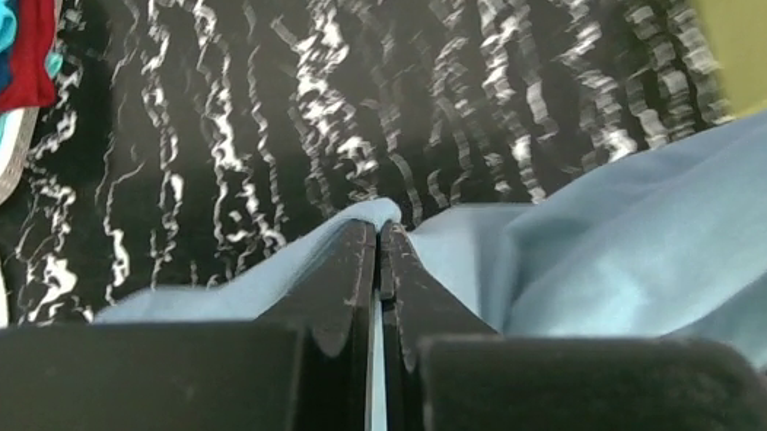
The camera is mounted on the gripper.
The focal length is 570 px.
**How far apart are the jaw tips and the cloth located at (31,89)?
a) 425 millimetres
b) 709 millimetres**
a

